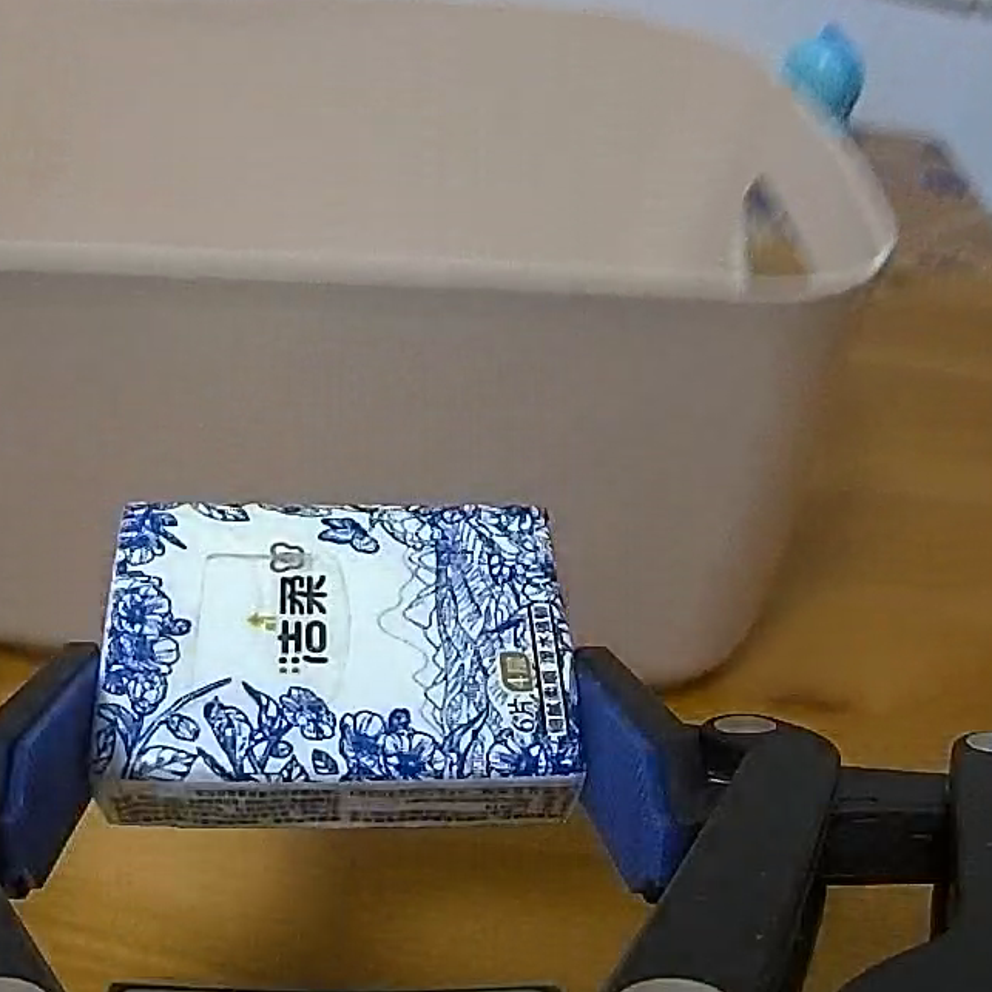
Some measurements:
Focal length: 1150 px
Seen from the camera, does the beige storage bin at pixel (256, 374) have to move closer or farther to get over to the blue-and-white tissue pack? Closer
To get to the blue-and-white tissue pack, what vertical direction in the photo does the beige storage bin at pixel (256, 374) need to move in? Down
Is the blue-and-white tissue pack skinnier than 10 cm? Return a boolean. True
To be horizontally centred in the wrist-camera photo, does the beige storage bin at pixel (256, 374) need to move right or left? Right
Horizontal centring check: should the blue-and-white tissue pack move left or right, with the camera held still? Right
